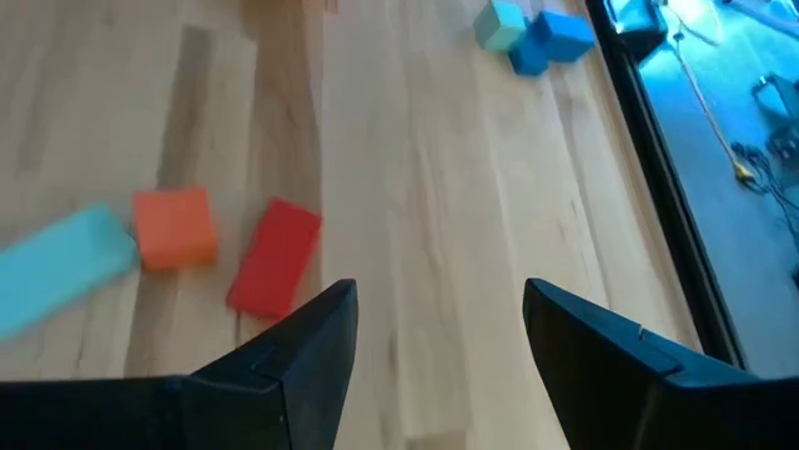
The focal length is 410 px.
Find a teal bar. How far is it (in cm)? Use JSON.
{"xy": [63, 270], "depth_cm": 17.0}
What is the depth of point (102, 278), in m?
0.179
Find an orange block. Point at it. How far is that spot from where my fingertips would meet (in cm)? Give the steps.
Where the fingertips would meet: at (446, 295), depth ≈ 10.9 cm
Orange block: at (175, 228), depth ≈ 18.1 cm
Forward = object depth - fingertip depth = 18.1 - 10.9 = 7.2 cm
Right of the fingertips ≈ -11.5 cm
Down from the fingertips ≈ -1.8 cm
Straight-line distance = √(forward² + right² + down²) = √(7.2² + (-11.5)² + (-1.8)²) = 13.7 cm
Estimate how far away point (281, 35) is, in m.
0.282
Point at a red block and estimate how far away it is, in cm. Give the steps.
Location: (276, 255)
Opposite edges: (255, 315), (299, 206)
Apparent span = √((299 - 255)² + (315 - 206)²) = 118 px
Physical span ≈ 6.1 cm
Depth = focal length · physical span / apparent span = 410 · 6.1 / 118 = 21.2 cm
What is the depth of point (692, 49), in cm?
267.9
